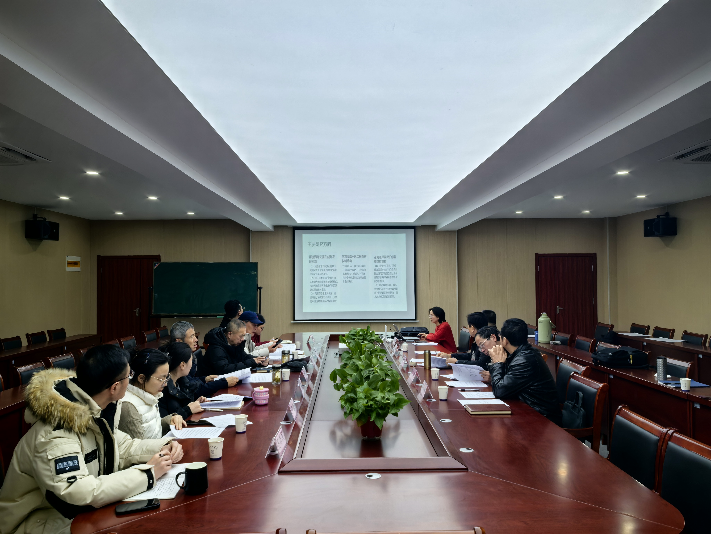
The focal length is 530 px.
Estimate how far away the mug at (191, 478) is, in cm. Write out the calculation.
Opposite edges: (191, 462), (191, 495)
Physical size ≈ 12.8 cm
Size in pixels = 495 − 462 = 33 px
Depth = focal length × physical size ÷ size in pixels = 530 × 12.8 ÷ 33 = 205.6 cm
